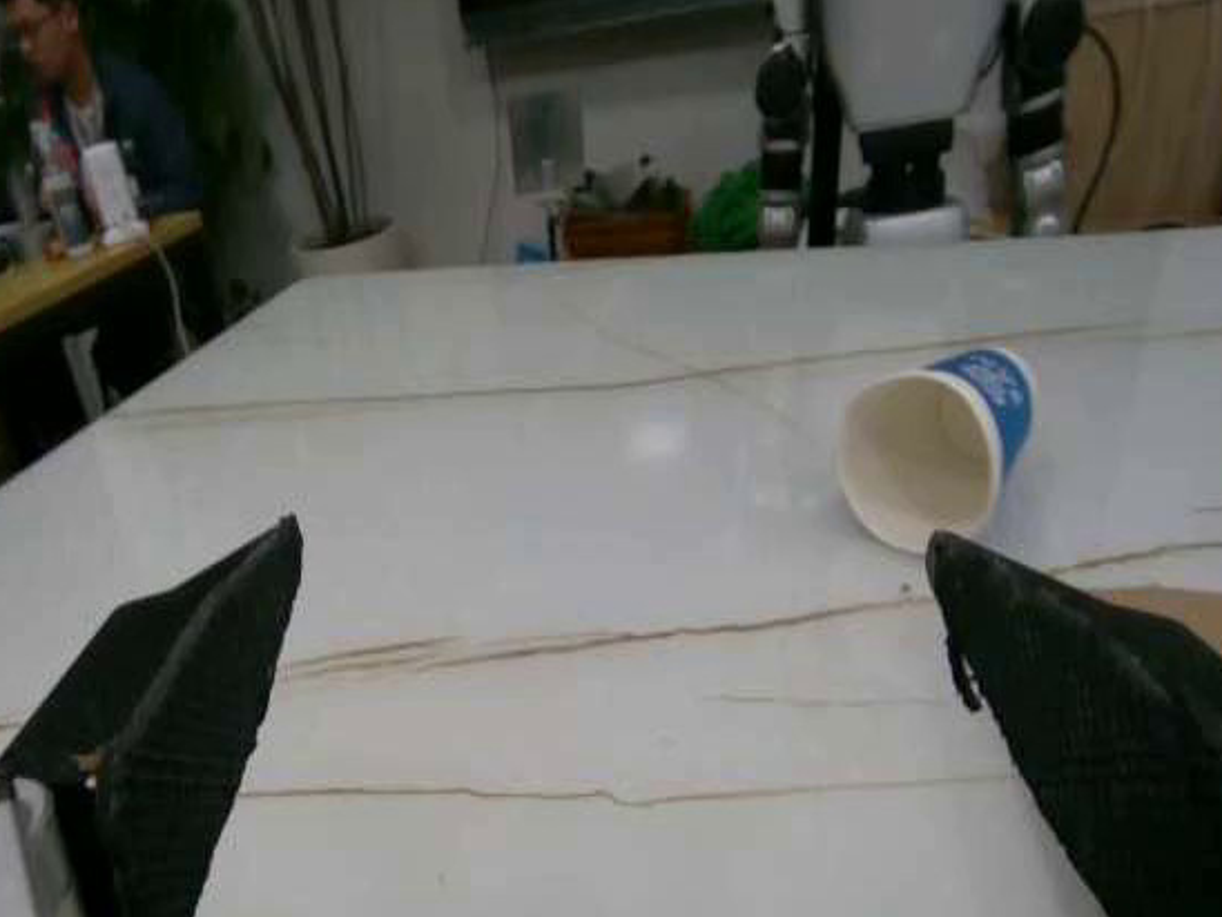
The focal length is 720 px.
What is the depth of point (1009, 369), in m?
0.423
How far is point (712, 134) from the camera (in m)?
2.200
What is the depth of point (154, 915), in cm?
7.8
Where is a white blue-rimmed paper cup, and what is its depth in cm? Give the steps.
Position in the image: (935, 438)
Edge pixels: (844, 485), (1030, 423)
Size in pixels = sqrt((1030 - 844)**2 + (485 - 423)**2) = 196 px
Real size ~ 10.7 cm
Depth = focal length * real size / size in pixels = 720 * 10.7 / 196 = 39.3 cm
